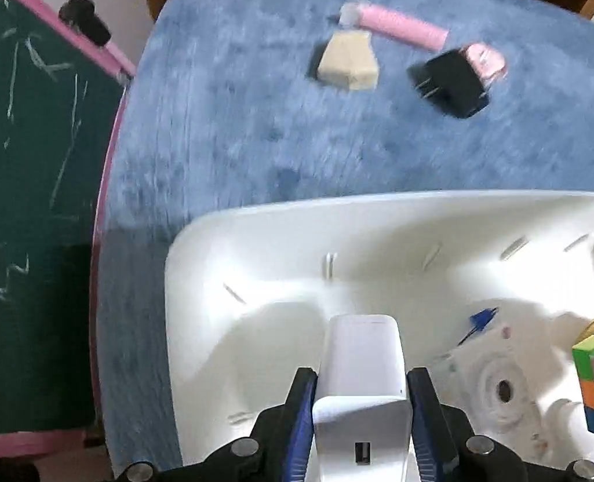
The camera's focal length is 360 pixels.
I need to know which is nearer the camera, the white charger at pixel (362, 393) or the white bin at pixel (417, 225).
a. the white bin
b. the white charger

b

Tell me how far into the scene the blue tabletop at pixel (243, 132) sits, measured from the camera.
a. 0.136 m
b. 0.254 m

b

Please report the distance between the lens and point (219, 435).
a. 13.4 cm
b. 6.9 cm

a

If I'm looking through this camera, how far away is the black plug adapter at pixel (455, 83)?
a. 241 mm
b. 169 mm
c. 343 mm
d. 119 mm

a

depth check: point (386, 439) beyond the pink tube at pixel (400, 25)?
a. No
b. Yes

a

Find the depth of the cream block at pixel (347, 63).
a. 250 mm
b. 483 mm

a

